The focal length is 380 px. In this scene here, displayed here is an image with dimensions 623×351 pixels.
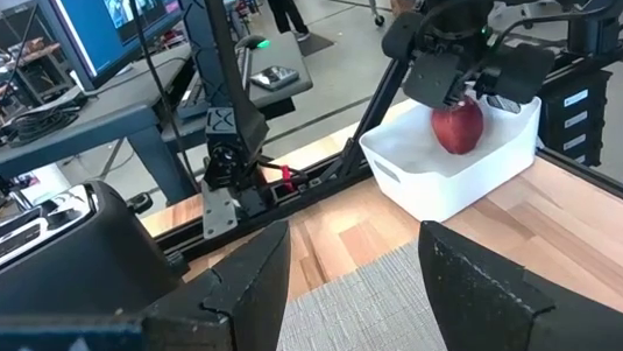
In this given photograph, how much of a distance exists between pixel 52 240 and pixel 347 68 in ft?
10.706

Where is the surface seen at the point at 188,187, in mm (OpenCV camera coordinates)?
(-294, 27, 908)

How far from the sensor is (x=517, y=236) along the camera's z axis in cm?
38.7

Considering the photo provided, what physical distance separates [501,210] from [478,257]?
0.388 meters

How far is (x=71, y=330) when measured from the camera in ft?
0.119

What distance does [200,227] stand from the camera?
57.1cm

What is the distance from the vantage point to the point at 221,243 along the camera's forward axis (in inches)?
21.07

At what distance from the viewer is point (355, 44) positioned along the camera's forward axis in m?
3.850

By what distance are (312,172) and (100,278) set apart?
1.070 feet

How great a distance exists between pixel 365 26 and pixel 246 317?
4616 mm

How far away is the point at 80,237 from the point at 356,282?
10.58 inches

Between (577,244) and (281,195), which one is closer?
(577,244)

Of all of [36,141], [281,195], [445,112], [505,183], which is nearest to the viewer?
[505,183]

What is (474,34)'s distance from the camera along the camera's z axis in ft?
1.232

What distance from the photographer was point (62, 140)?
2.609ft

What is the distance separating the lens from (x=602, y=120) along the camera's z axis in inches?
24.29

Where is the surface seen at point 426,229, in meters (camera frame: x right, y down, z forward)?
(0.031, 0.014, 0.100)

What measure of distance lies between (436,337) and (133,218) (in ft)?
1.011

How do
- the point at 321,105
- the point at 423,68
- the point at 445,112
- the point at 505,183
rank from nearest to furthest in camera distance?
1. the point at 423,68
2. the point at 505,183
3. the point at 445,112
4. the point at 321,105

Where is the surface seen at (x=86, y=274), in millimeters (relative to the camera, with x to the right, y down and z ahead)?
(-199, 88, 339)

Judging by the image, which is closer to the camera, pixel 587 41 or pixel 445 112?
pixel 445 112

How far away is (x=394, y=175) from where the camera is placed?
1.464 feet

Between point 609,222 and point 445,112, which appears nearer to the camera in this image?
point 609,222
